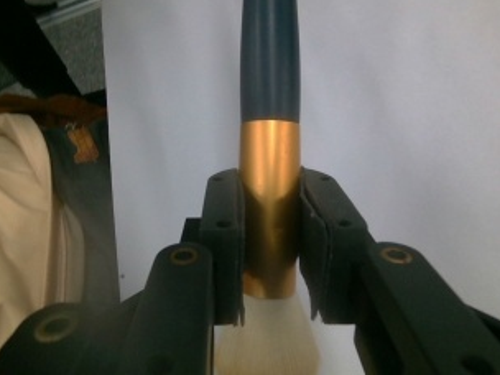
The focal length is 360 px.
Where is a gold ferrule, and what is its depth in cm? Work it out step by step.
Pixel: (268, 152)
Opposite edges: (270, 120), (270, 296)
Size in the image = 296 - 120 = 176 px
True size: about 4.2 cm
Distance = focal length * true size / size in the image = 360 * 4.2 / 176 = 8.6 cm
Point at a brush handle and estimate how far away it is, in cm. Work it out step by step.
Pixel: (268, 13)
Opposite edges: (242, 51), (298, 51)
Size in the image = 298 - 242 = 56 px
True size: about 1.3 cm
Distance = focal length * true size / size in the image = 360 * 1.3 / 56 = 8.4 cm
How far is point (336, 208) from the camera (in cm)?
7.4
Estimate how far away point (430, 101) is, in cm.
18.4
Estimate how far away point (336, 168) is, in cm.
18.3
